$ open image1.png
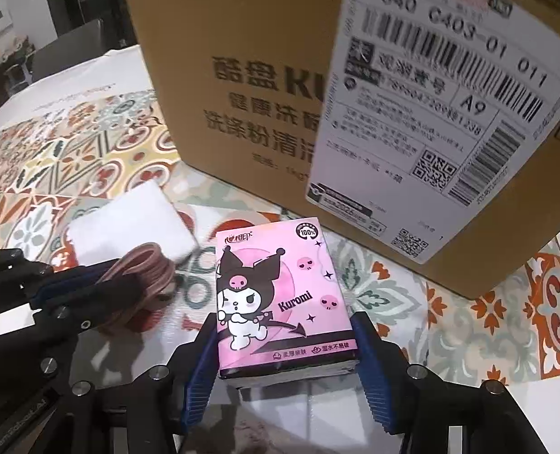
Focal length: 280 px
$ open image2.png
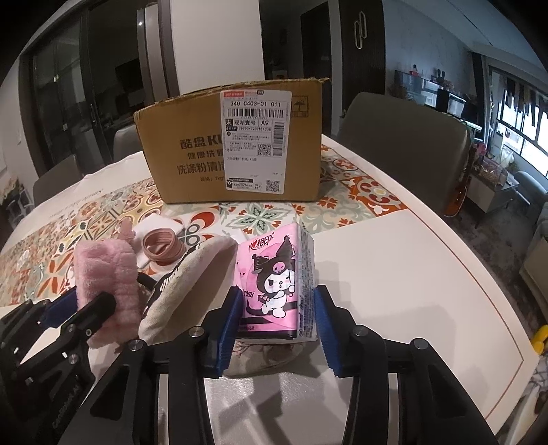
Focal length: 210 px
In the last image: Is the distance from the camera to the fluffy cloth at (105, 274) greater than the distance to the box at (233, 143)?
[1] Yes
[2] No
2

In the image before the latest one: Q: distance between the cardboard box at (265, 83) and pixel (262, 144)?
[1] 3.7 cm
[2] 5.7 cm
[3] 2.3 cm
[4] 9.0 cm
1

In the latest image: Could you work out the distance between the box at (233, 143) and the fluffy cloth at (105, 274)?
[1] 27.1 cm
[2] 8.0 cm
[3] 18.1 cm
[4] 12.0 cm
3

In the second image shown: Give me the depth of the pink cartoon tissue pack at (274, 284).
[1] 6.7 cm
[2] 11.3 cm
2

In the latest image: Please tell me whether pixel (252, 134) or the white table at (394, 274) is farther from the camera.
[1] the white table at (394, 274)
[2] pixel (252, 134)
2

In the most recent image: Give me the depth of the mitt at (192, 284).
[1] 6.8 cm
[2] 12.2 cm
2

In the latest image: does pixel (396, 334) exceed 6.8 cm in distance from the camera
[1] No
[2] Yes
2

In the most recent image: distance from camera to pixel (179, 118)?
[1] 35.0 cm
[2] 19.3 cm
2

